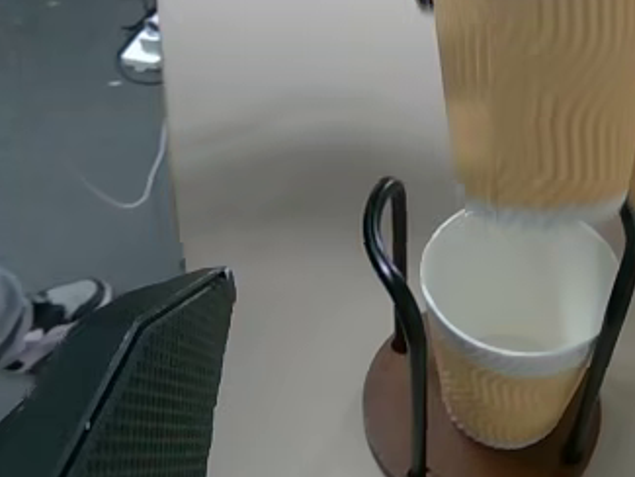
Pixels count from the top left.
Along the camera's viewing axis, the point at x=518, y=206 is 8.7 inches out.
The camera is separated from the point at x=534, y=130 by 8.0 inches.
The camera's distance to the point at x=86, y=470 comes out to 2.6 inches.
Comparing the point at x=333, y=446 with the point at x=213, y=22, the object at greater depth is the point at x=213, y=22.
